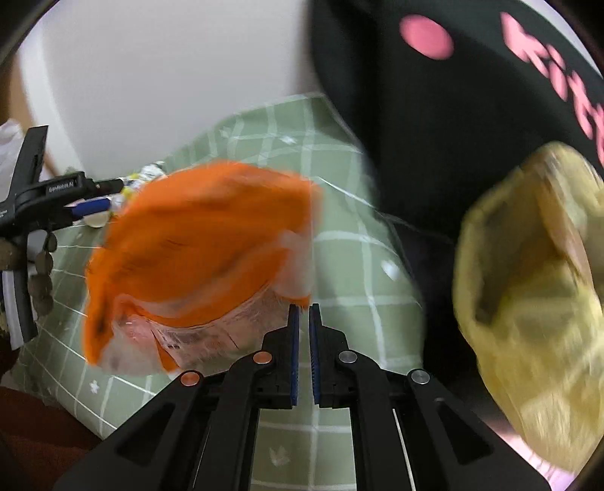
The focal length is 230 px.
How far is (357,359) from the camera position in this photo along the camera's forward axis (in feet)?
0.247

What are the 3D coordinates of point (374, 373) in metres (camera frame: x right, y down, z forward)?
(0.024, 0.040, 0.068)

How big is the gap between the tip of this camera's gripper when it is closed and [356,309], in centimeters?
4.9

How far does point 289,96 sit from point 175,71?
169 mm

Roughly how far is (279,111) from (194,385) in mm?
284

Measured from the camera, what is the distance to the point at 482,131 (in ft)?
0.419

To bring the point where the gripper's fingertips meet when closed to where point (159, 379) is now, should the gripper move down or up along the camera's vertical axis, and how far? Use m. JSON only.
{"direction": "down", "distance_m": 0.071}

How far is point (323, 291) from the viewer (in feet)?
0.564

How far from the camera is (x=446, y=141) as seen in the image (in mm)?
146

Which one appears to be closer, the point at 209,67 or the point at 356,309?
the point at 356,309

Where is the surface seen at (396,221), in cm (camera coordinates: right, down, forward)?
(8.9, -3.1, 20.7)

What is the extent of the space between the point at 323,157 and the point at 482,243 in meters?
0.156

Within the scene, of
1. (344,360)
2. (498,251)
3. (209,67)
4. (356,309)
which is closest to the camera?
(344,360)

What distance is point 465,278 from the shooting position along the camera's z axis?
125 mm

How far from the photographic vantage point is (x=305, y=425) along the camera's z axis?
0.436 ft

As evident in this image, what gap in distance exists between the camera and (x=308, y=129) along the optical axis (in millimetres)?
246

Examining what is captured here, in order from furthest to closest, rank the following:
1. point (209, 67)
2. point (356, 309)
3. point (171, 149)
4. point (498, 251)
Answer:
point (171, 149), point (209, 67), point (356, 309), point (498, 251)

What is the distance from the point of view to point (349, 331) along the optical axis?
15.6 cm

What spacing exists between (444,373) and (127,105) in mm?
561

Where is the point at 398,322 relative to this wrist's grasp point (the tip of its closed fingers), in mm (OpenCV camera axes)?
(71, 15, 30)

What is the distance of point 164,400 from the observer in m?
0.051

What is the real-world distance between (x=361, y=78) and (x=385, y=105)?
0.057 meters

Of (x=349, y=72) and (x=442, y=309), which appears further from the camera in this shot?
(x=442, y=309)

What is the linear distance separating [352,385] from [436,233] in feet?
0.620

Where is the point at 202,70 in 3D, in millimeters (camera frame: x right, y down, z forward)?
(-132, -242, 216)

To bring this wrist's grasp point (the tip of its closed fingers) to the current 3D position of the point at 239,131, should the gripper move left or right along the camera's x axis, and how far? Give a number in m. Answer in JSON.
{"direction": "left", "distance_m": 0.080}
